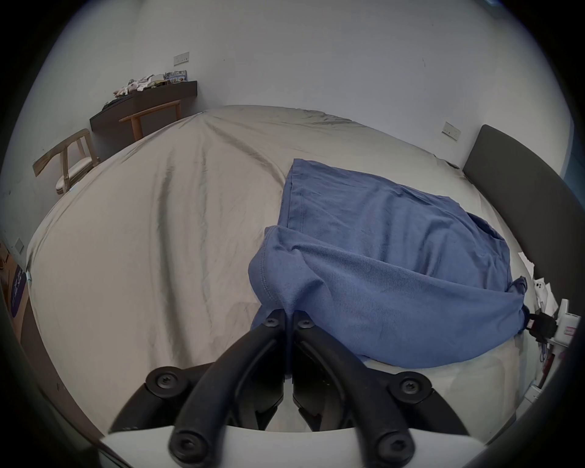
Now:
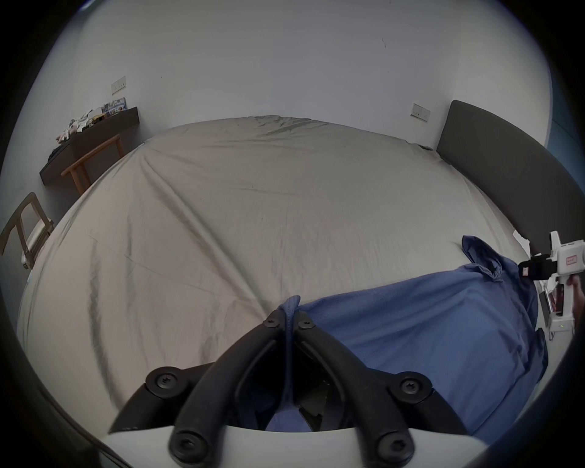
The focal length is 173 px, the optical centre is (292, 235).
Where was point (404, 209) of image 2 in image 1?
[410, 187]
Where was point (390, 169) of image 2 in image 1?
[408, 165]
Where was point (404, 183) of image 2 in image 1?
[416, 176]
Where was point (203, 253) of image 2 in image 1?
[264, 170]
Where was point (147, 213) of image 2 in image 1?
[219, 148]
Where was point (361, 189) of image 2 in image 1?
[378, 168]
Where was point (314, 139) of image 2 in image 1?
[350, 134]
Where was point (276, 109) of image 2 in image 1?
[322, 107]
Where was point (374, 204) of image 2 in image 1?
[385, 177]
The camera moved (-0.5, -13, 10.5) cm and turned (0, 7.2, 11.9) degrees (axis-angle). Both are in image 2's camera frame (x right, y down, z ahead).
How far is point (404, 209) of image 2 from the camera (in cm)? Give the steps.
Match in image 1: (410, 187)
Lens distortion: too large to triangulate
Depth ≈ 31.4 cm
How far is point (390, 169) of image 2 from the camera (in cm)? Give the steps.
Match in image 1: (408, 165)
Lens distortion: too large to triangulate
Depth ≈ 46.7 cm
